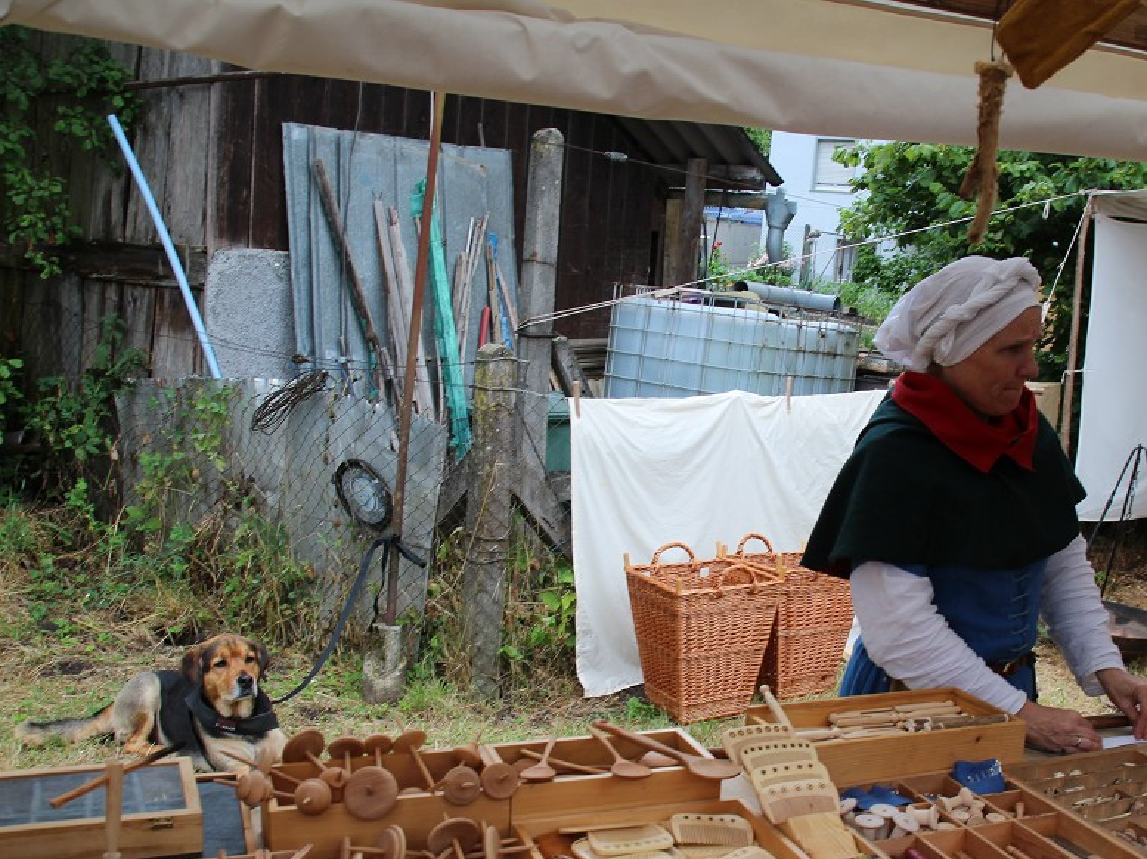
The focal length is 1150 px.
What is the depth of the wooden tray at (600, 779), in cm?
196.0
